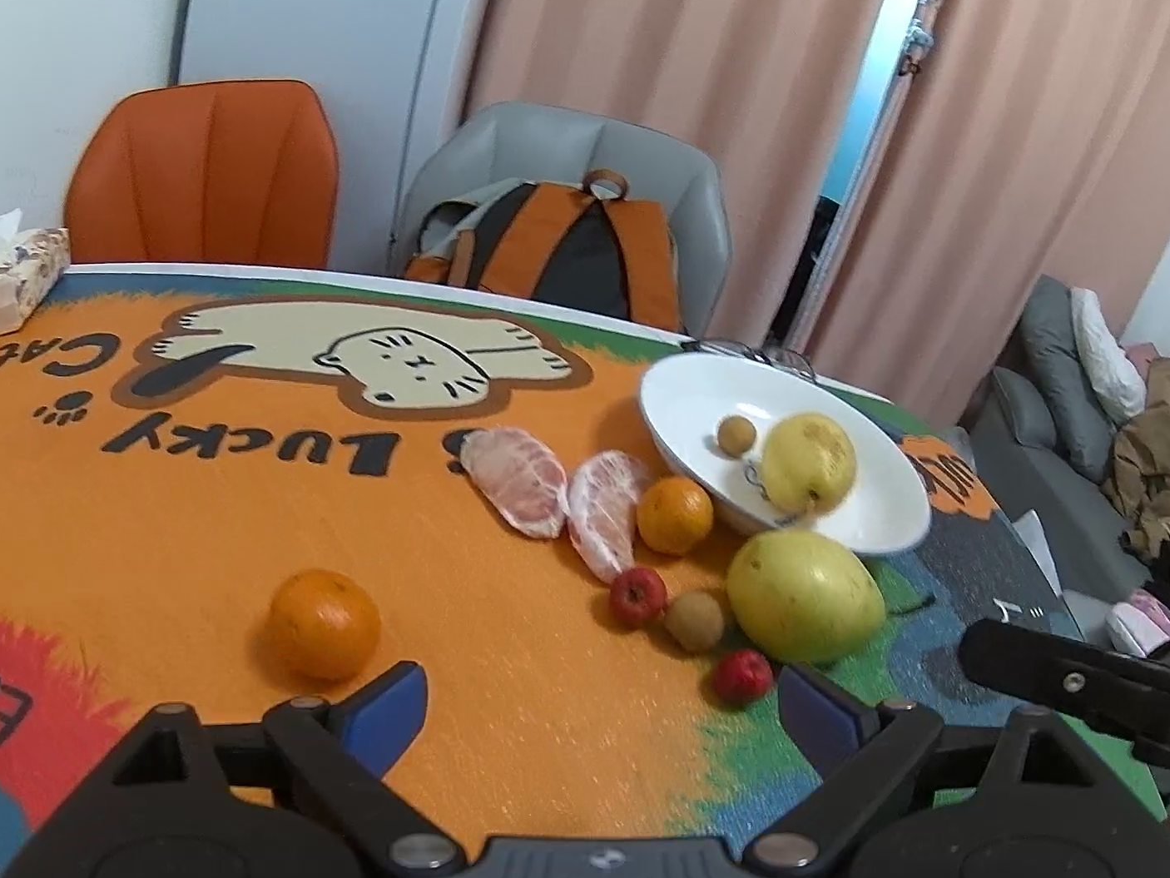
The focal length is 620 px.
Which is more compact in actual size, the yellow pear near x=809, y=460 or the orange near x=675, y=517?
the orange
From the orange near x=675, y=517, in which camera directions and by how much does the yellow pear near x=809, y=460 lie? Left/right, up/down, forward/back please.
right: 7.9 centimeters, then up: 3.2 centimeters, then forward: 2.6 centimeters
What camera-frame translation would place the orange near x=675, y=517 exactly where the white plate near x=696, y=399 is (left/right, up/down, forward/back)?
right: 2.8 centimeters, then up: 8.2 centimeters, then forward: 11.2 centimeters
